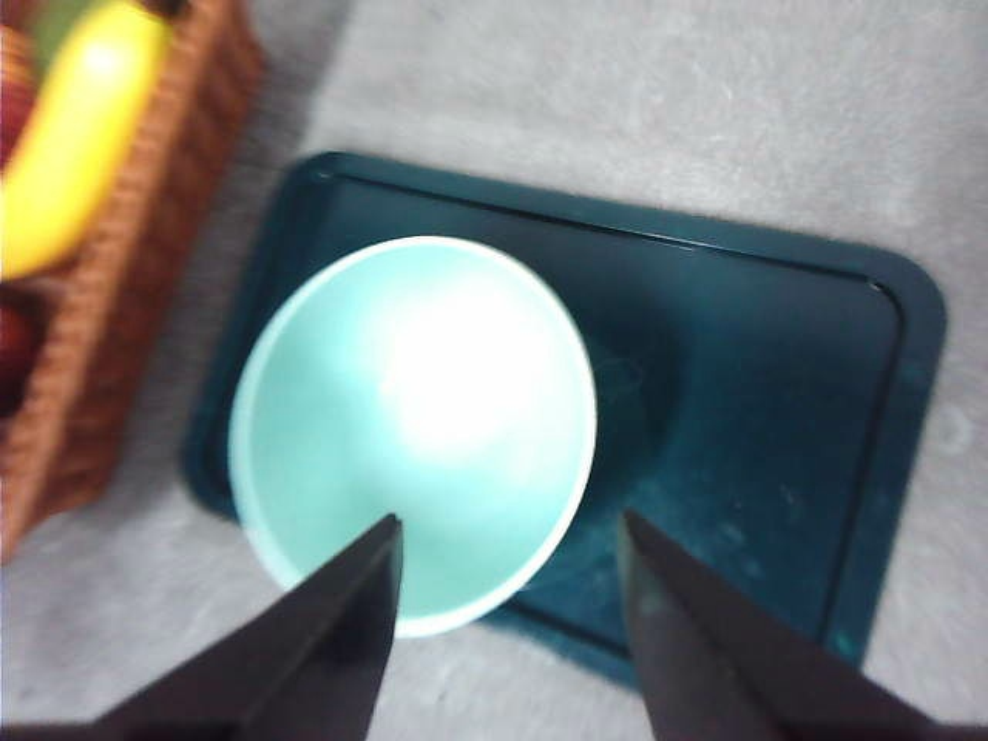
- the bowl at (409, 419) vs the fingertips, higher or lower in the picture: higher
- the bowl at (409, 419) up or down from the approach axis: down
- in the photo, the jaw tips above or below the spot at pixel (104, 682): above
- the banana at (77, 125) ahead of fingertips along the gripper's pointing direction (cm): 19
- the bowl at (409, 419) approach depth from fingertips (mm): 141
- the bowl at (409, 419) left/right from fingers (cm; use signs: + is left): 4
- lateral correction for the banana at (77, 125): left
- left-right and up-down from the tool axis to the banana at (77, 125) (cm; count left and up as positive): [17, 6]
